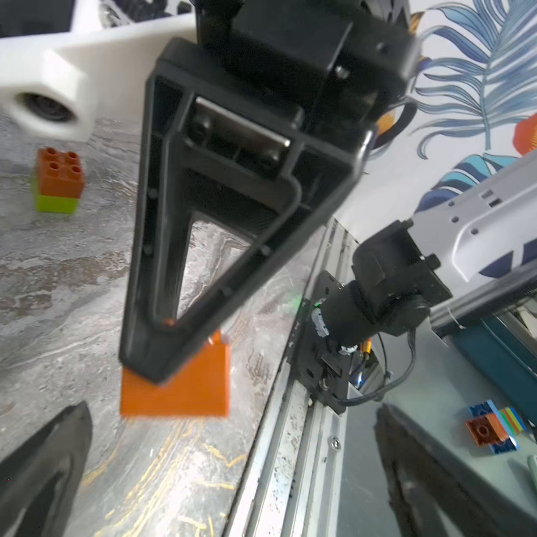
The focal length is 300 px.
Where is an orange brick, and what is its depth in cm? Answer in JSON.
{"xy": [58, 166], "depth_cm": 24.1}
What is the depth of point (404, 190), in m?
0.58
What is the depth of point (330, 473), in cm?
27.5
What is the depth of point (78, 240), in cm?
25.9
